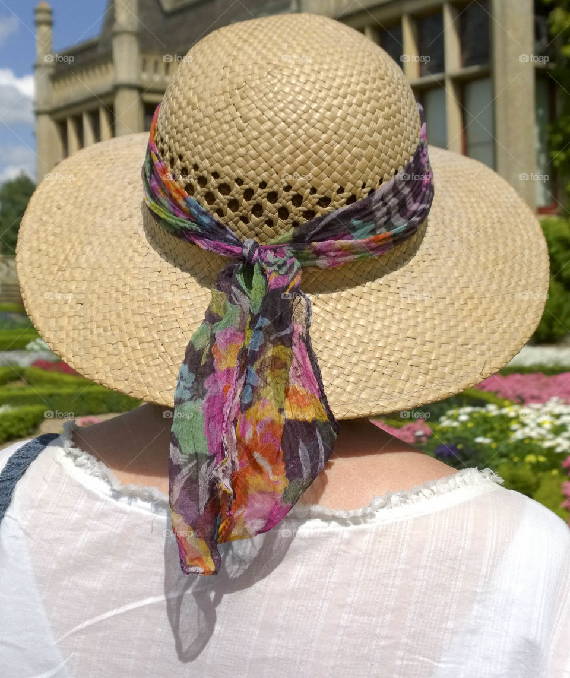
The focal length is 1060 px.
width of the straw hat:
38.0 cm
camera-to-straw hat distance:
71.9 cm
